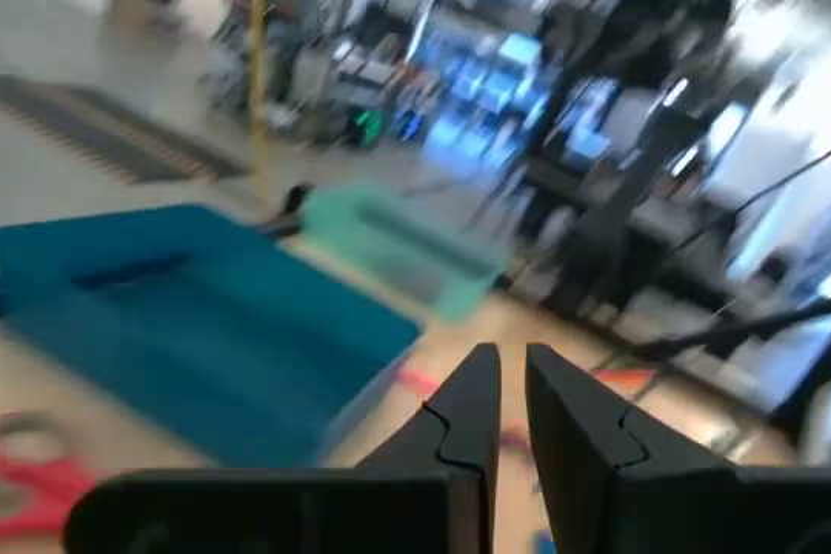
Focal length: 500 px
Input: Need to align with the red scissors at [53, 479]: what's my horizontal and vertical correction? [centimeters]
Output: left 22.8 cm / down 12.9 cm
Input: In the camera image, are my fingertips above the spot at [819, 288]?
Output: no
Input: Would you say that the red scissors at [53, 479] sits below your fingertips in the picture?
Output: yes
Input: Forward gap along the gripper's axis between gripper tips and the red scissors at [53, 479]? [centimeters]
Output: 10.9 cm
